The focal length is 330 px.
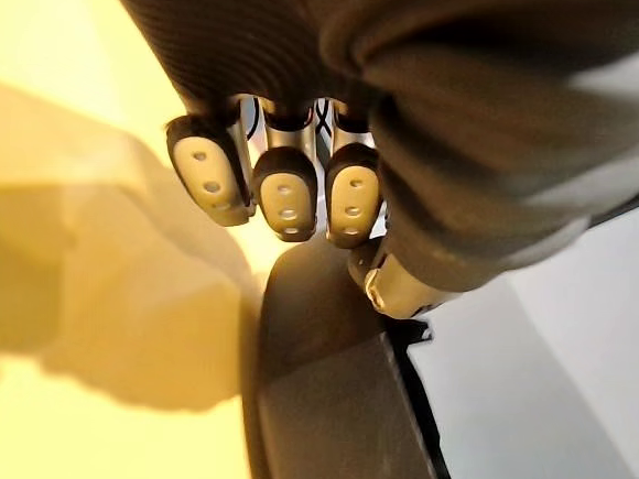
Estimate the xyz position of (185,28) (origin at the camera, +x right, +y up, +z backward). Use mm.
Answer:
(-26, 41, -68)

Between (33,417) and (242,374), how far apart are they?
89mm

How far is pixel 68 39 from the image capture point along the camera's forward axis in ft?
0.41

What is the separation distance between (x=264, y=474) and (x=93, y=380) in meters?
0.09

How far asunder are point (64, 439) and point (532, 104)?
116mm

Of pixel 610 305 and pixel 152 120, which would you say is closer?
pixel 152 120

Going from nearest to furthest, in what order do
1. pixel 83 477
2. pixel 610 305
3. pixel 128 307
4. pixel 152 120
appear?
pixel 83 477 → pixel 128 307 → pixel 152 120 → pixel 610 305

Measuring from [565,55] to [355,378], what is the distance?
12.6 centimetres

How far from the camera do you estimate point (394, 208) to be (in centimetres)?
7.7

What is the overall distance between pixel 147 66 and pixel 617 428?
71.3cm

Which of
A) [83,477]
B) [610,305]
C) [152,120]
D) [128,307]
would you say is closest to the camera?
[83,477]

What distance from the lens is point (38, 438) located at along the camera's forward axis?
73 millimetres

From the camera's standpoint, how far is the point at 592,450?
465 mm

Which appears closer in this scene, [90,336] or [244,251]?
[90,336]

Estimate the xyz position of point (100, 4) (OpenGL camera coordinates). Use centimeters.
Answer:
(-9.1, 9.7, -14.7)

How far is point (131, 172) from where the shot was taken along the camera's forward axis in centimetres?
13.0

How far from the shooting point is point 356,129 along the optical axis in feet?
0.33

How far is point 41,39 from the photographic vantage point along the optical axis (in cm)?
11.2

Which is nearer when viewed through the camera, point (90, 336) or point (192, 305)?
point (90, 336)

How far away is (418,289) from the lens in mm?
89

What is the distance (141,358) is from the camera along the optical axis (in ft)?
0.35

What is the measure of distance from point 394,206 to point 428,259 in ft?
0.05

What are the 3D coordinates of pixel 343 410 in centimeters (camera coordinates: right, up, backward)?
(0.9, -6.1, -11.5)
